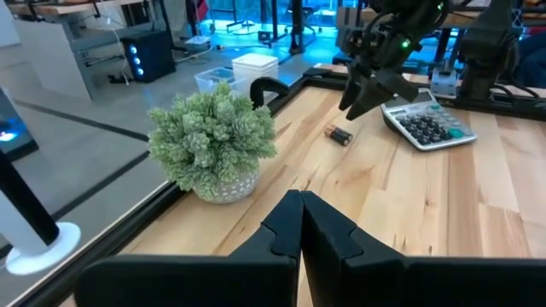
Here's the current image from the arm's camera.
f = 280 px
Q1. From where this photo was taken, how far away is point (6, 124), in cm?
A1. 228.4 centimetres

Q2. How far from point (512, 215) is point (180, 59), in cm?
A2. 450.4 centimetres

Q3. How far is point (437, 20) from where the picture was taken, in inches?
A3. 15.0 inches

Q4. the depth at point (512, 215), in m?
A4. 0.336 metres

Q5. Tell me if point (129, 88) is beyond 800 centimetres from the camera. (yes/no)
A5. no

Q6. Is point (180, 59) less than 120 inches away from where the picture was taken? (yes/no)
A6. no

